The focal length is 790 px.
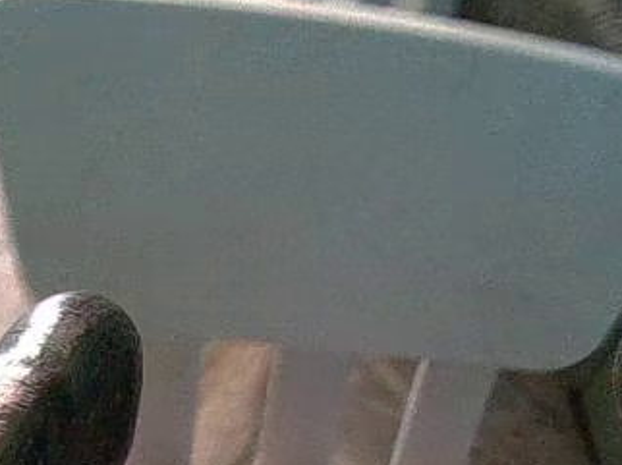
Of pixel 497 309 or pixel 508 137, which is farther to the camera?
pixel 497 309

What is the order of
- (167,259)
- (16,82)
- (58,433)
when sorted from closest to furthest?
(58,433) < (16,82) < (167,259)

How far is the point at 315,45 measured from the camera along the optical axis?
37.5 cm

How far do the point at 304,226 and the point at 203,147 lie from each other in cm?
6.8

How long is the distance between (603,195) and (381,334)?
0.485 feet

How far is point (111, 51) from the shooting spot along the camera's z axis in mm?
369

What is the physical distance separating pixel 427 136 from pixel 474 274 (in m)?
0.092

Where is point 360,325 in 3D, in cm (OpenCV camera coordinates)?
(3.0, 5.5, 45.7)

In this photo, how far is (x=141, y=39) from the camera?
368mm

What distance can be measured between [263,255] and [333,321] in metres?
0.061

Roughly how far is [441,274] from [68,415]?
0.378 m

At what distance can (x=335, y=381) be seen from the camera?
1.610 feet

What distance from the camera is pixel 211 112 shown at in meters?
0.386

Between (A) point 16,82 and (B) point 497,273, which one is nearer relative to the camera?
(A) point 16,82

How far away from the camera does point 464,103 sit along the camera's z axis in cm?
39.2

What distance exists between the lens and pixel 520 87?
1.279ft

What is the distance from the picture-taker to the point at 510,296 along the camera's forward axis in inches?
17.82

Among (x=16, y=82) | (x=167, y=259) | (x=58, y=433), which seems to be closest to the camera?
(x=58, y=433)

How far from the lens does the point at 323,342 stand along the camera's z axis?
0.462m

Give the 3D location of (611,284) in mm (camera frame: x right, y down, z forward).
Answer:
(177, 31, 453)

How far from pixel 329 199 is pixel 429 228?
0.191 ft

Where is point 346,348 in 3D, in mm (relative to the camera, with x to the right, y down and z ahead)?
(22, 70, 466)

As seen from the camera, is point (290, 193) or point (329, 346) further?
point (329, 346)
